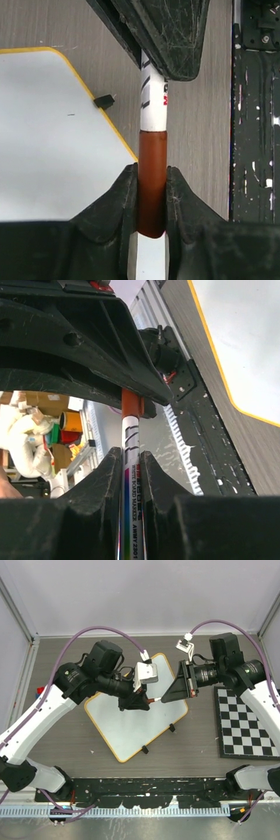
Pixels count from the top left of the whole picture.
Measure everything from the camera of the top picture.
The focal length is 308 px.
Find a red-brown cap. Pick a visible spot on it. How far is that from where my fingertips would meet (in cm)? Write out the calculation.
Where the fingertips would meet: at (149, 173), depth ≈ 14.9 cm
Red-brown cap: at (153, 167), depth ≈ 11.5 cm
Forward = object depth - fingertip depth = 11.5 - 14.9 = -3.4 cm
Right of the fingertips ≈ 0.2 cm
Down from the fingertips ≈ -0.6 cm
Straight-line distance = sqrt(forward^2 + right^2 + down^2) = sqrt((-3.4)^2 + 0.2^2 + (-0.6)^2) = 3.5 cm
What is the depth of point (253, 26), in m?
0.477
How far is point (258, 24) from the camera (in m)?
0.475
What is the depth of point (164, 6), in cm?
9.9
